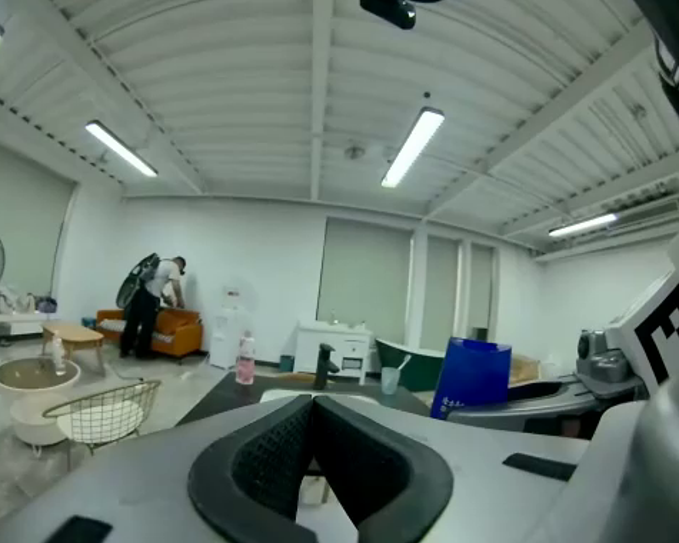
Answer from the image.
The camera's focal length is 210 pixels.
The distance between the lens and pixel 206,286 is 2.97 meters.
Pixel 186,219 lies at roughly 3.06 meters from the camera.
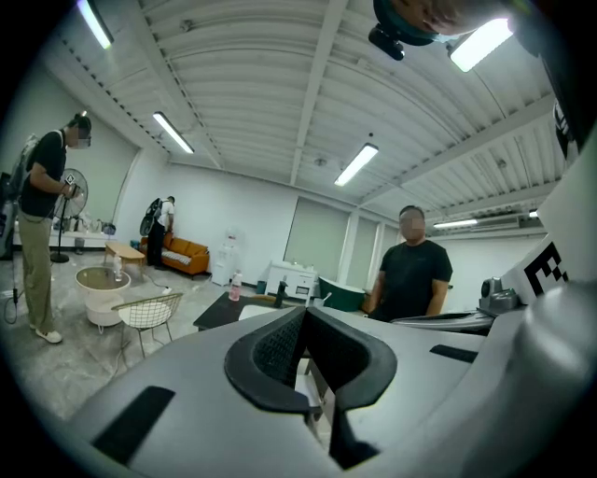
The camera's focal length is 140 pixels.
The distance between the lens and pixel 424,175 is 1.63 meters.
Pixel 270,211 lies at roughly 3.37 meters from the camera.
